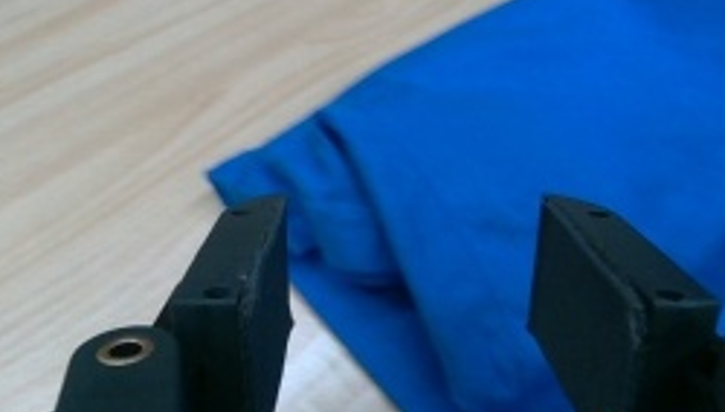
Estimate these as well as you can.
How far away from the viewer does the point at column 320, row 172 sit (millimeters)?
216 millimeters

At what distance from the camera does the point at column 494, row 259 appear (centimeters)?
19.4 centimeters

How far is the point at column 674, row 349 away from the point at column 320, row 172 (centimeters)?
15.3 centimeters

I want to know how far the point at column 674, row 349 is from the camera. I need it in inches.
3.0 inches

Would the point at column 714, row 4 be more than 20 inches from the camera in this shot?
no

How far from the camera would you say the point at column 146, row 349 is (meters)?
0.072 meters

